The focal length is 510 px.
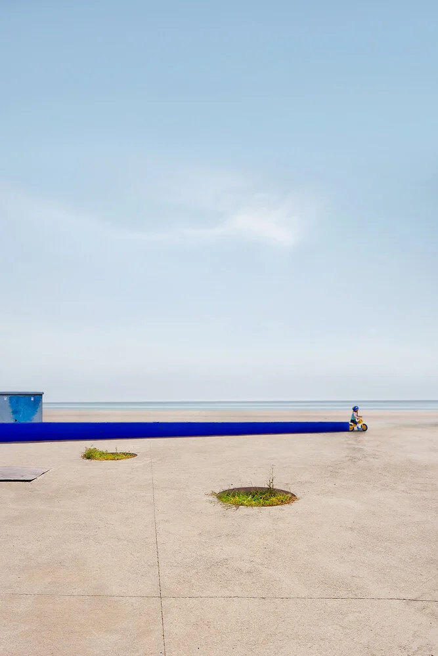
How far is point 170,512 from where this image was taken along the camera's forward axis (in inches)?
298

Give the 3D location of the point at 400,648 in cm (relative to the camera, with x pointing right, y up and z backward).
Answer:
(134, -236, -375)

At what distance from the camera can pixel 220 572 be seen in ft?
17.1

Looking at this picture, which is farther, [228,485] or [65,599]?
[228,485]

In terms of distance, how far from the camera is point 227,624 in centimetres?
408

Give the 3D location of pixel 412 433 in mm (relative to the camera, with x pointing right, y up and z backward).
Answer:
(7185, -3947, -19000)

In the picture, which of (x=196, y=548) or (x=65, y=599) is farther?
(x=196, y=548)

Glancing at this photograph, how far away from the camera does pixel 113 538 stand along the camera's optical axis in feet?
20.9

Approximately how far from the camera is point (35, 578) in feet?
16.5

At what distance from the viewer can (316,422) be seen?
19.3 m

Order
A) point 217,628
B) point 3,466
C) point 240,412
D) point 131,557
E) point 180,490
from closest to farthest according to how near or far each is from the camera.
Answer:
point 217,628 < point 131,557 < point 180,490 < point 3,466 < point 240,412

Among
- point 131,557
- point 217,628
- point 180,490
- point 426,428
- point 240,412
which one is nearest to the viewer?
point 217,628

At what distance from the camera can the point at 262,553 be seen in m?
5.79

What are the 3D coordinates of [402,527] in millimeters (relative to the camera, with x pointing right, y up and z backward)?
(2445, -2668, -6812)

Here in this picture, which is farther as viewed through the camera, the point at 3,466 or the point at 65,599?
the point at 3,466

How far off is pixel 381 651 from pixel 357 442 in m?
13.2

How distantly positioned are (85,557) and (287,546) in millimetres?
2321

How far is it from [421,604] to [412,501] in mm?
4000

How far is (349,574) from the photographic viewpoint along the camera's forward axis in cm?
521

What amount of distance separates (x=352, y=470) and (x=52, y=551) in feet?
23.5

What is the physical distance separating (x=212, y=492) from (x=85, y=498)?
6.95 ft

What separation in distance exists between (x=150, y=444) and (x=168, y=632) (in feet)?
39.7

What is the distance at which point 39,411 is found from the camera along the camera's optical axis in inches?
768
